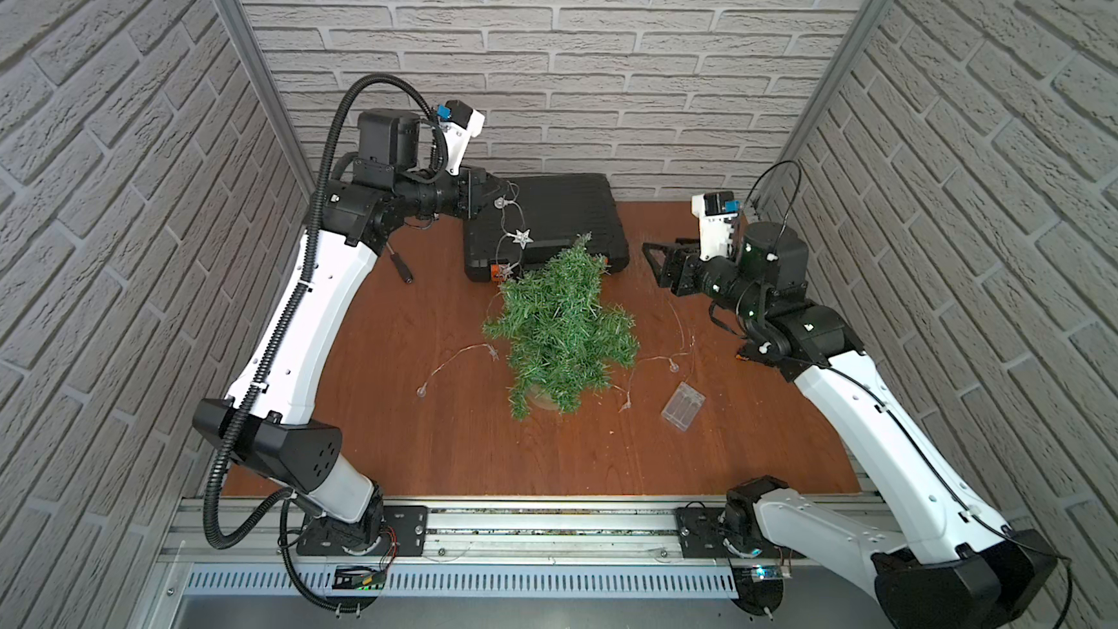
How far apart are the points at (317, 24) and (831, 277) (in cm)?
117.7
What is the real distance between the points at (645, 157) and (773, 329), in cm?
72.4
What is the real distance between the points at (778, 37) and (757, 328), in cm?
69.6
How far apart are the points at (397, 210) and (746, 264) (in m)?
0.405
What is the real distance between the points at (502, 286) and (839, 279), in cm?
73.6
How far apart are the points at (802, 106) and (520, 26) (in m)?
0.658
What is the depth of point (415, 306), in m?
1.029
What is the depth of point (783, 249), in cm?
51.0
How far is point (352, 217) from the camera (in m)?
0.467
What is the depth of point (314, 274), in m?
0.449
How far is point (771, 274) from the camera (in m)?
0.527
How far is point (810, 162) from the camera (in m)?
1.075
